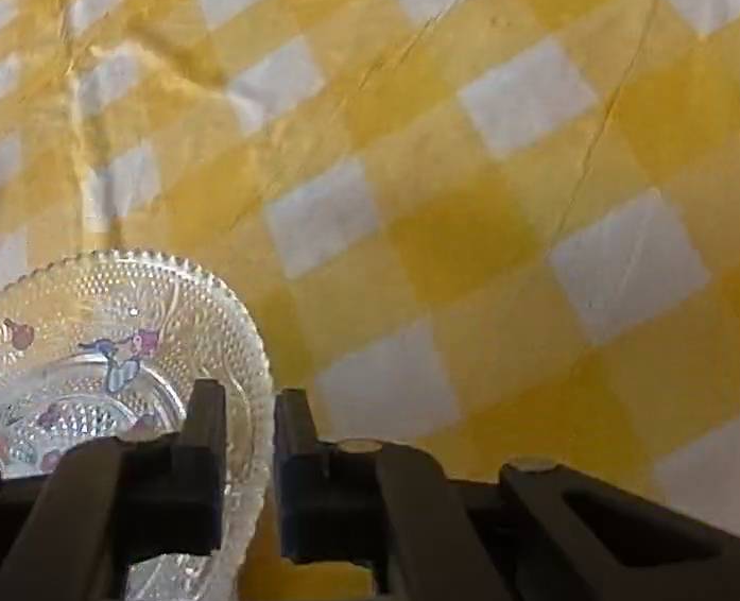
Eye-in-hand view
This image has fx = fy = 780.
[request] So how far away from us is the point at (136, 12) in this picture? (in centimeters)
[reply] Looks like 30.0 cm.
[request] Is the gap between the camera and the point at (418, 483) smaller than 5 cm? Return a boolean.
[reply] False
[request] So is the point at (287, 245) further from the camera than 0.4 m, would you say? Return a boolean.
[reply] False
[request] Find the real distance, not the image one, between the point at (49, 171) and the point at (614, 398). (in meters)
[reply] Roughly 0.223 m.
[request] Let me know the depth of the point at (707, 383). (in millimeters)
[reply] Depth: 157 mm.
